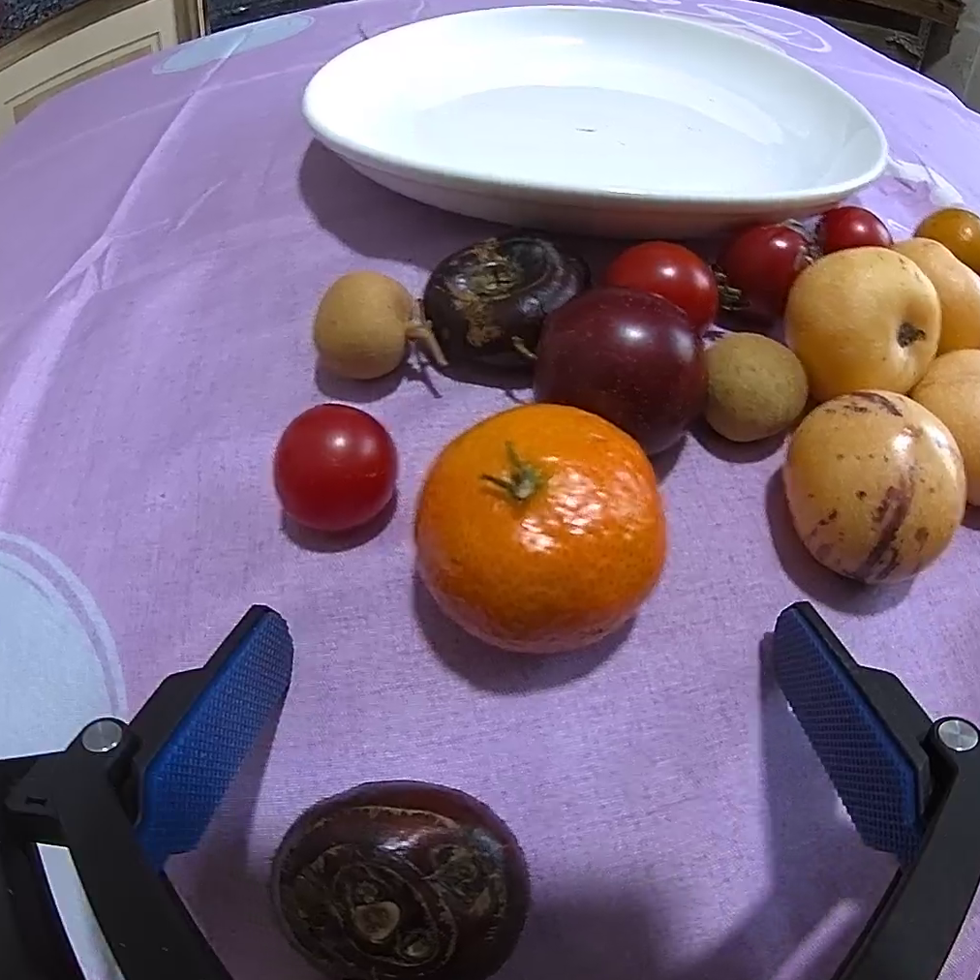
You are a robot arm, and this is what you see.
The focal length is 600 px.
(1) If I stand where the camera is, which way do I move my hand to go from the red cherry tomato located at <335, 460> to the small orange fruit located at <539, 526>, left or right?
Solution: right
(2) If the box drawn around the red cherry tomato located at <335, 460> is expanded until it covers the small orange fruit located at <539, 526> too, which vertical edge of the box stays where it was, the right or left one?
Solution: left
